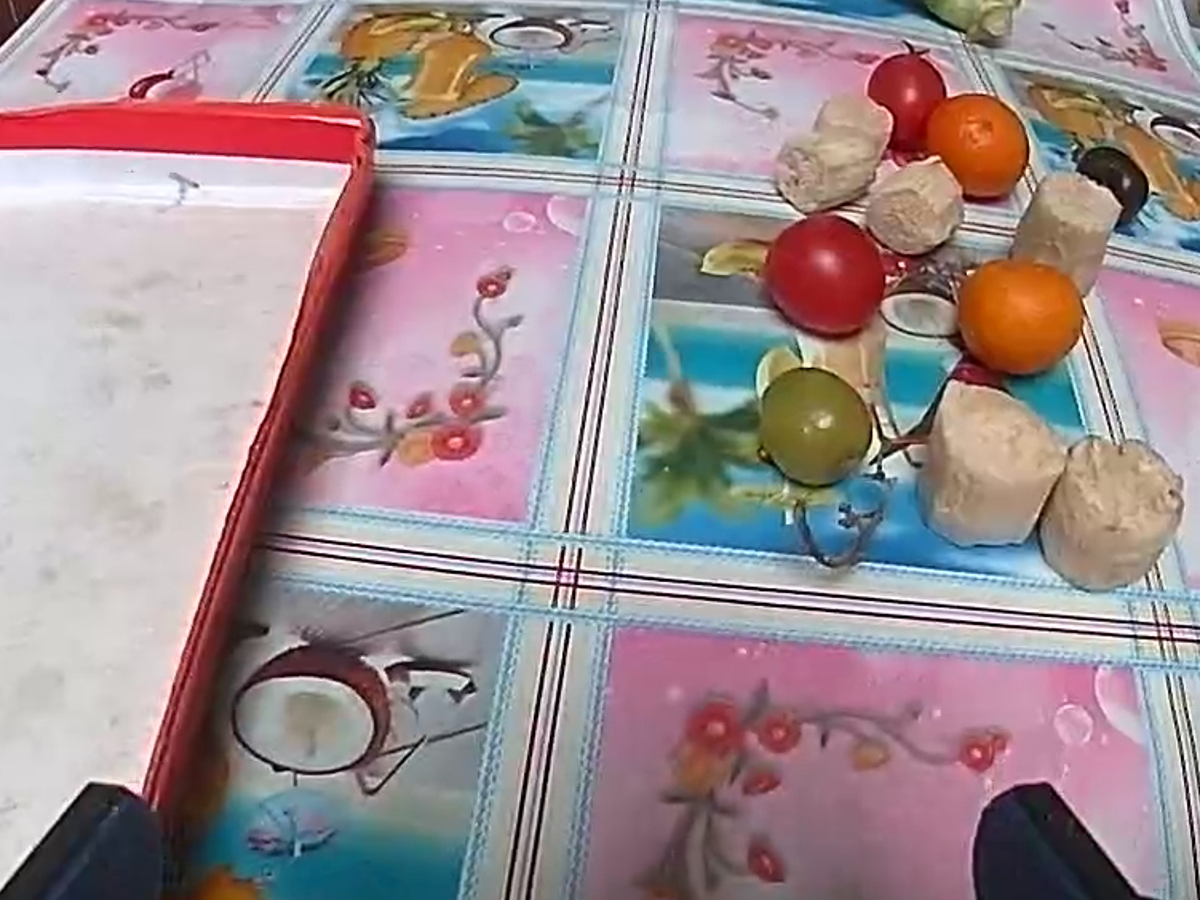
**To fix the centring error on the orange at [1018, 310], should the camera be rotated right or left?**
right

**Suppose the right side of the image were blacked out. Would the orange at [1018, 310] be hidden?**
yes

